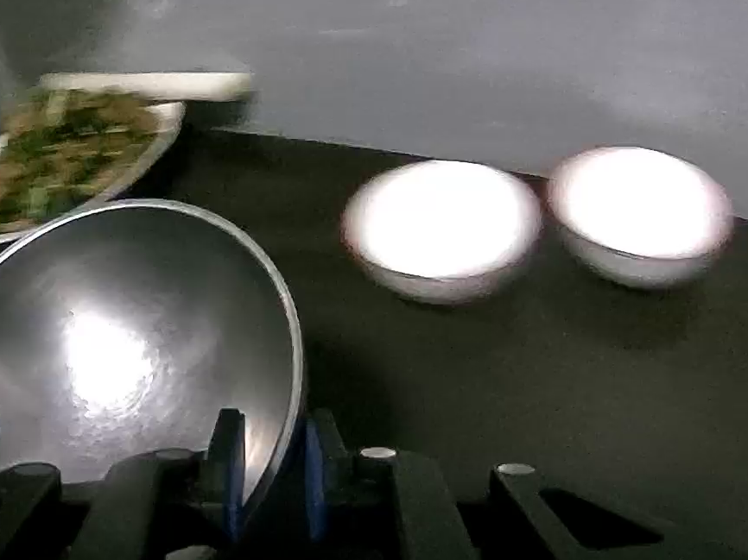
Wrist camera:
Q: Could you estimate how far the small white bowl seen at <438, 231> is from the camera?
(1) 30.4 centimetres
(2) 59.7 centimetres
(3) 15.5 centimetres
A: (1)
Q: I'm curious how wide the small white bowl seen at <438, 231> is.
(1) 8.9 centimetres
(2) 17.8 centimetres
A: (1)
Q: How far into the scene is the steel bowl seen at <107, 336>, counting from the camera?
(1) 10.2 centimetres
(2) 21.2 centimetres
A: (2)
